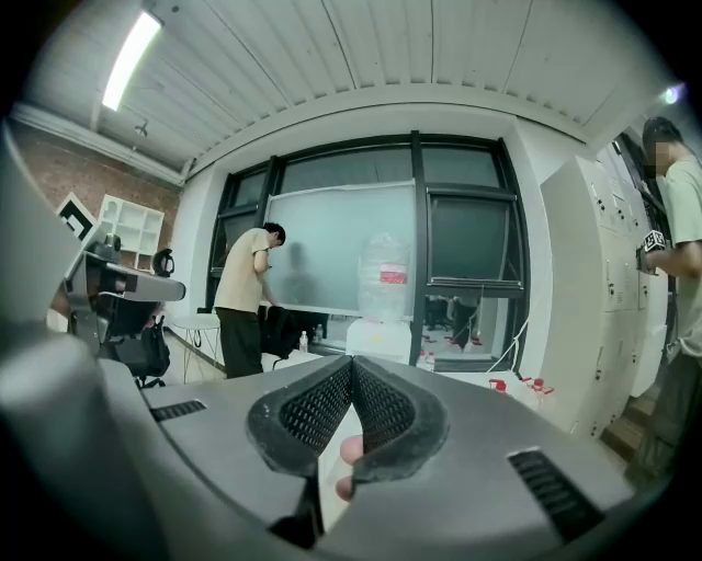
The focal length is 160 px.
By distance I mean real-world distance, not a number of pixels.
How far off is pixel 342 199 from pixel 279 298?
3.948 ft

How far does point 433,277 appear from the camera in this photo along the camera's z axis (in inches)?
47.75

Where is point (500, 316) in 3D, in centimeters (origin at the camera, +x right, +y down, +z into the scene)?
(137.8, 37.5, 122.4)

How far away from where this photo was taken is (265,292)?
1425mm

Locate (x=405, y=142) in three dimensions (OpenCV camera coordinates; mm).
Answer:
(549, -1387, 1418)

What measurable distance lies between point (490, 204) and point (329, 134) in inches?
69.23

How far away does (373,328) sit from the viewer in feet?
2.494

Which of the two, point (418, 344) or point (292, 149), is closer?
point (418, 344)

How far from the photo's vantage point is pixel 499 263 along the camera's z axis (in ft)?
3.906

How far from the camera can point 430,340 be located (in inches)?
49.44

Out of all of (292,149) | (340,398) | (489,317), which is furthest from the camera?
(292,149)

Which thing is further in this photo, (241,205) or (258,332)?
(241,205)

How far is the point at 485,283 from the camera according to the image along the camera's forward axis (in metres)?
1.092

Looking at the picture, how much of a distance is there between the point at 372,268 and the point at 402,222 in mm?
794

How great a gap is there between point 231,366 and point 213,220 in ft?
7.079

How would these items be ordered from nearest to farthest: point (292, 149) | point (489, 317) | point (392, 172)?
point (489, 317)
point (392, 172)
point (292, 149)

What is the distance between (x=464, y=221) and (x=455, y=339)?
3.311 ft

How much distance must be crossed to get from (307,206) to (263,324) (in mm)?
1262

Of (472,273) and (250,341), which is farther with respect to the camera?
(472,273)

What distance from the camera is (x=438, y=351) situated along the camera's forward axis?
1.233 m

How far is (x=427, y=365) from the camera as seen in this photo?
1.025 m

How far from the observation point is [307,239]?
1.615 m

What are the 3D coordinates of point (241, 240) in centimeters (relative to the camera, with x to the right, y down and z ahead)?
(-77.6, -24.9, 102.9)
